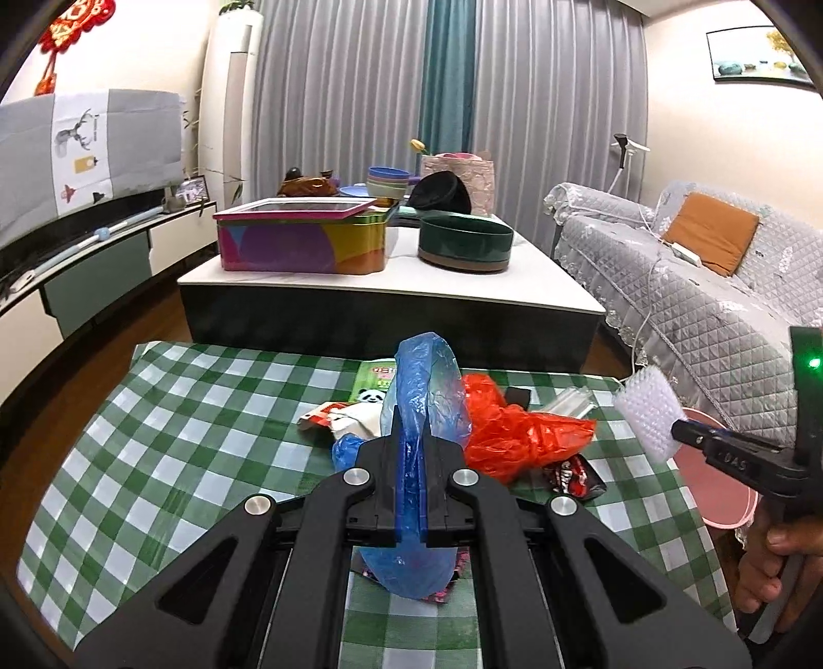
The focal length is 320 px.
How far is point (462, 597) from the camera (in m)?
0.163
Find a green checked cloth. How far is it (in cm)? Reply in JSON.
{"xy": [195, 433], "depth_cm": 26.5}
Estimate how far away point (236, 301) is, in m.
0.372
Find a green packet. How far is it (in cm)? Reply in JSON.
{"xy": [375, 374], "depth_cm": 36.8}
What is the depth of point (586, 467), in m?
0.244
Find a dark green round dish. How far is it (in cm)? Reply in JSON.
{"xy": [464, 242], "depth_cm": 40.4}
